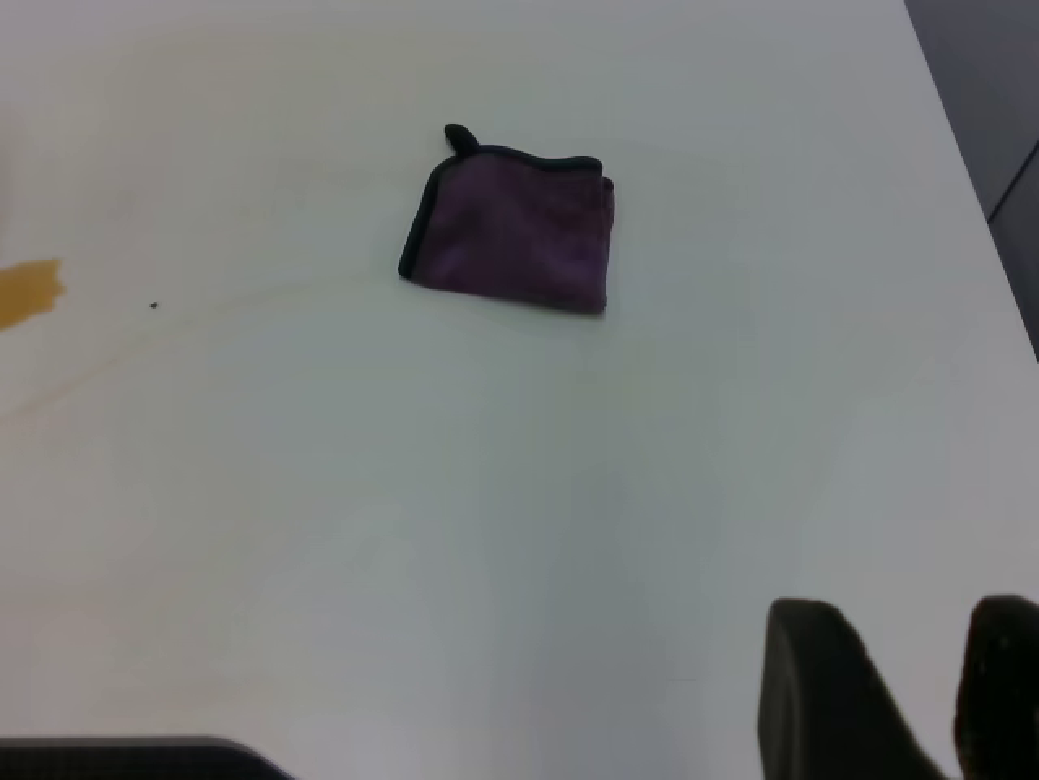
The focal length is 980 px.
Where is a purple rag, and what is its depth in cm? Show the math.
Position in the image: (513, 226)
Edge pixels: (422, 201), (608, 246)
Apparent size = sqrt((608 - 422)^2 + (246 - 201)^2) = 191 px
Actual size: about 11.7 cm
Distance = focal length * actual size / apparent size = 980 * 11.7 / 191 = 60.0 cm
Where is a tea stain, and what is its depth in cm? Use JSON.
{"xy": [30, 285], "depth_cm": 57.6}
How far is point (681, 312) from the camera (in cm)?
59.1
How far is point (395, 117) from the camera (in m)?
0.662
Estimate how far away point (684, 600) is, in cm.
49.9
